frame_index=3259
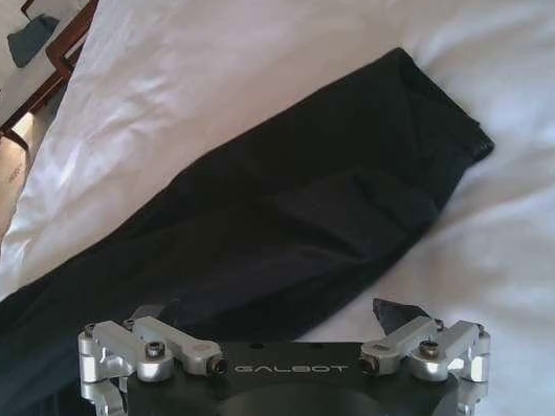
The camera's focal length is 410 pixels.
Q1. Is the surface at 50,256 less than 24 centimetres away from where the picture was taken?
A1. no

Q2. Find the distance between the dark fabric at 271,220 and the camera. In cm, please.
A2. 25.9 centimetres

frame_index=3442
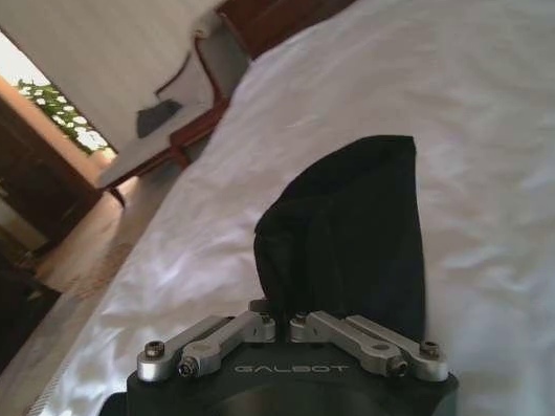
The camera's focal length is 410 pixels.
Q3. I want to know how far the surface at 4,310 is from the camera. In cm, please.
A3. 302.8 centimetres

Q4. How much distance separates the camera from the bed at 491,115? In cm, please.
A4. 48.8 centimetres

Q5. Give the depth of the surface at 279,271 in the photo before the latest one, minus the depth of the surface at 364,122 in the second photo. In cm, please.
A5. -42.3 centimetres

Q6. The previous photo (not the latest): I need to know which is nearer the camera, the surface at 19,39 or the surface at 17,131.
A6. the surface at 19,39

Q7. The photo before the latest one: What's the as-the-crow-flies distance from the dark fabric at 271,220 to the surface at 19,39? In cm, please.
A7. 383.5 centimetres

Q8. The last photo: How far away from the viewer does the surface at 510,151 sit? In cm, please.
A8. 43.1 centimetres

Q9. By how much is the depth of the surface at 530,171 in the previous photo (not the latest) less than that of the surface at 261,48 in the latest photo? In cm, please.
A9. 281.0 centimetres

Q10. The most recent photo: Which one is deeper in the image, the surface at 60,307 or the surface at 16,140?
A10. the surface at 16,140

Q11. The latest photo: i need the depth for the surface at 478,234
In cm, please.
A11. 38.2 centimetres

